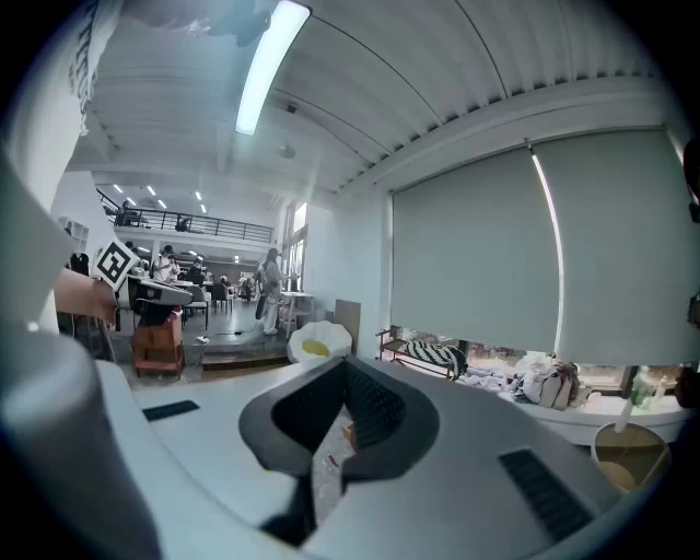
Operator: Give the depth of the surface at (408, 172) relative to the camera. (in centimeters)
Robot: 177.3 centimeters, roughly.
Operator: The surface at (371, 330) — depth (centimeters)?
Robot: Depth: 206.6 centimeters.
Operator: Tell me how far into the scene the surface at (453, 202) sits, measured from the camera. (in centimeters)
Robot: Roughly 146.2 centimeters.
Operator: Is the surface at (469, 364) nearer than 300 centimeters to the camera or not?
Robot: yep
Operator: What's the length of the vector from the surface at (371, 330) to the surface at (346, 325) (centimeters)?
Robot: My estimate is 51.8 centimeters.
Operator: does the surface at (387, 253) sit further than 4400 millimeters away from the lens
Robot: nope
